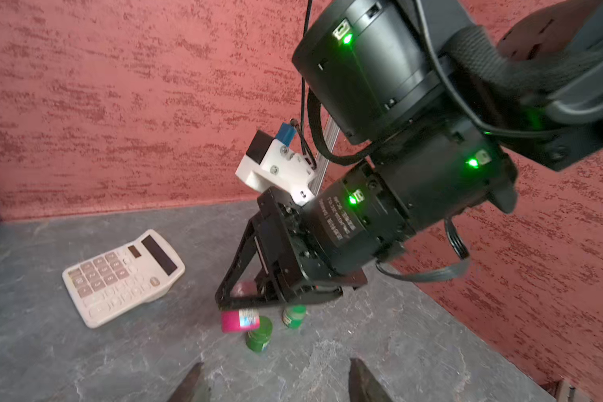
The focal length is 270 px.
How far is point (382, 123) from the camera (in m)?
0.132
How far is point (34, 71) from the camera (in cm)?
41.4
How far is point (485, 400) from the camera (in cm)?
43.0
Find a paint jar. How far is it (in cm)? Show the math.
Location: (239, 321)
Edge pixels: (221, 322), (259, 319)
Apparent size = √((259 − 221)² + (322 − 319)²) = 38 px
Physical size ≈ 3.1 cm
Distance = focal length × physical size ÷ apparent size = 270 × 3.1 ÷ 38 = 22.0 cm
